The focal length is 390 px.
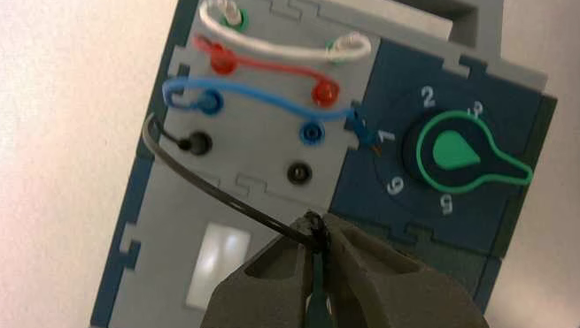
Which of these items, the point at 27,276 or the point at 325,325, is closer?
the point at 325,325

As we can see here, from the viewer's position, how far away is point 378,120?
0.21 meters

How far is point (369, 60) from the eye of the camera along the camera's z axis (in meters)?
0.21

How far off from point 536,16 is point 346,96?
8.11 inches

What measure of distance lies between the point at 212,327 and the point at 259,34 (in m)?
0.17

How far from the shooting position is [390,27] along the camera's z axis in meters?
0.21

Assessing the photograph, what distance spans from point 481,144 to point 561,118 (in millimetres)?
171

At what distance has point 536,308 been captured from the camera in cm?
32.5

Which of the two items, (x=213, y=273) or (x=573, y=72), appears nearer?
(x=213, y=273)

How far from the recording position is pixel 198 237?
21.3 centimetres

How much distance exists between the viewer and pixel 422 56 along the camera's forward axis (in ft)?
0.70

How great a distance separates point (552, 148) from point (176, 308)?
0.31 meters

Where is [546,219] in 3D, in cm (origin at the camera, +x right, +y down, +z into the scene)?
(21.5, 4.7, 31.9)

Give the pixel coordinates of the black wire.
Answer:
(220, 197)

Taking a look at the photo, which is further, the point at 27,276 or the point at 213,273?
the point at 27,276

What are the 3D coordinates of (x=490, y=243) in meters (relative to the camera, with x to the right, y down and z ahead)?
(0.117, 0.047, 0.224)

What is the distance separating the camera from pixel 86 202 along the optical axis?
29.2cm

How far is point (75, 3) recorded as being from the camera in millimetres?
280
